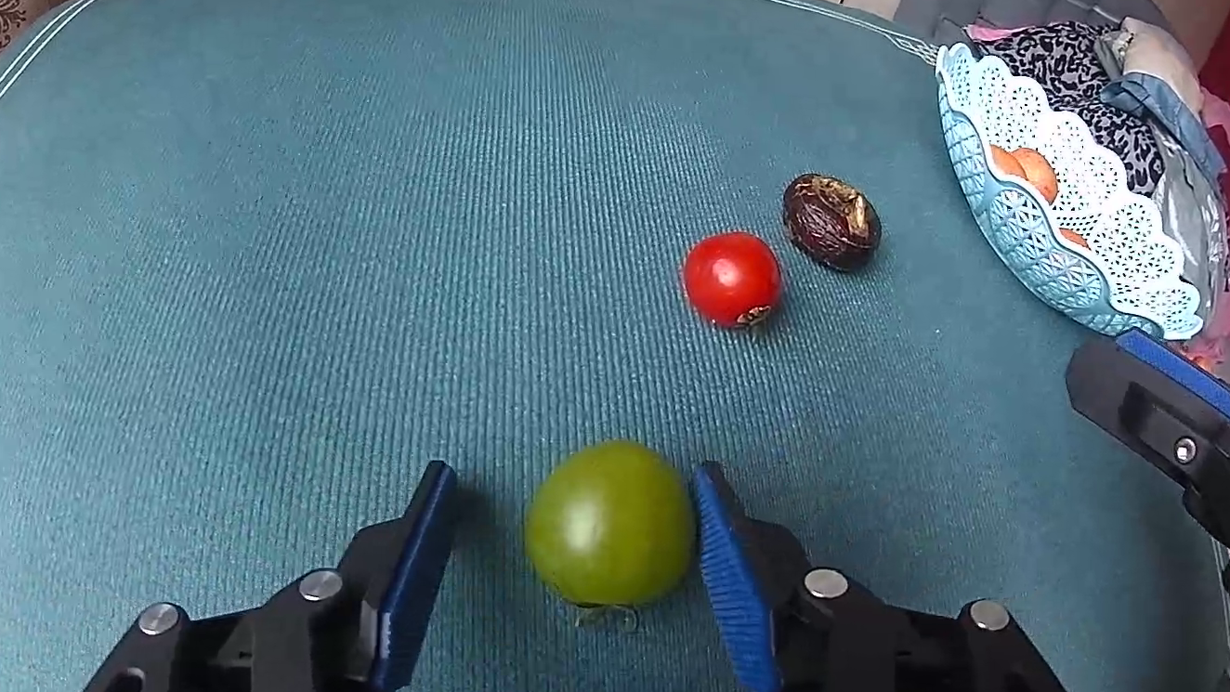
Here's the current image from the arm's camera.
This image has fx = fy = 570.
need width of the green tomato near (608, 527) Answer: That'd be about 3.4 cm.
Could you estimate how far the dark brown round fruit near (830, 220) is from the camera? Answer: That's 18.5 cm.
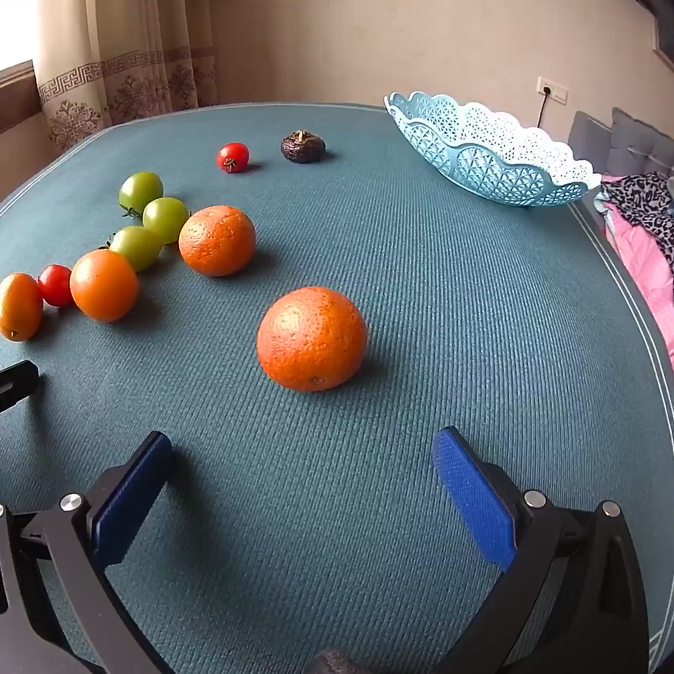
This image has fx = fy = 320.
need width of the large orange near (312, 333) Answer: That'd be about 3.7 cm.
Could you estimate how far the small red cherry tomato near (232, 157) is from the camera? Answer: That's 23.2 cm.
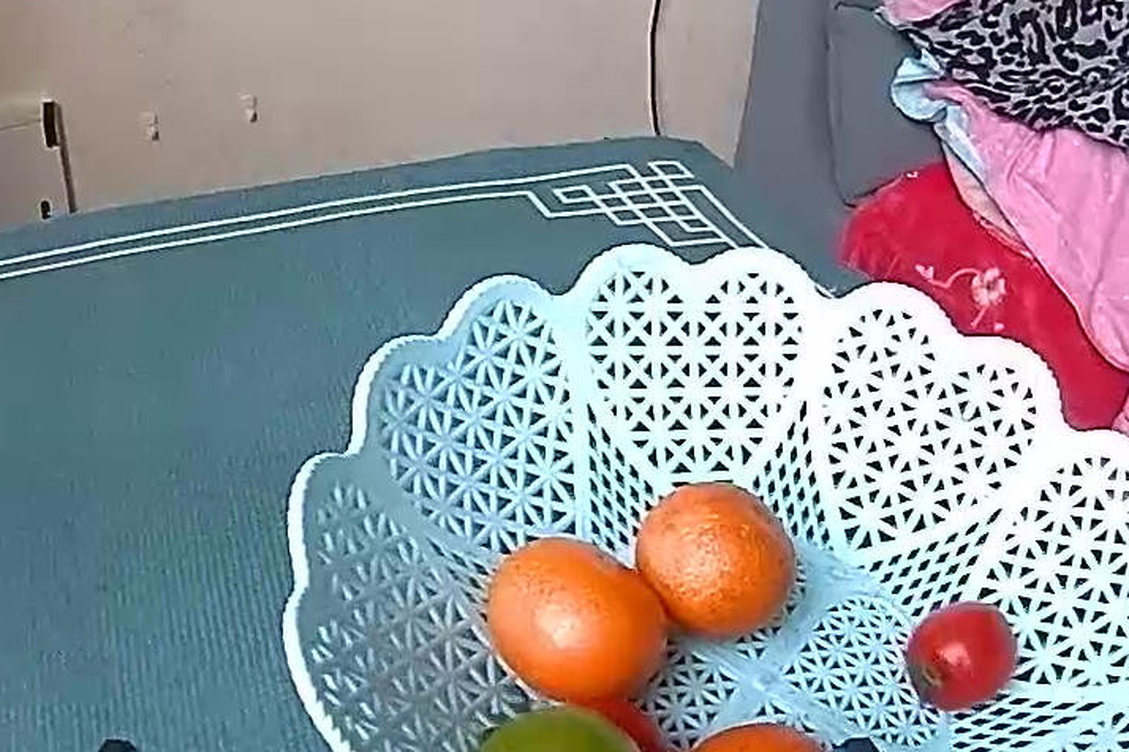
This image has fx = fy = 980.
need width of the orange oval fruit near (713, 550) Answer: That'd be about 3.4 cm.
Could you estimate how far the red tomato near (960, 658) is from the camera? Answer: That's 21.3 cm.
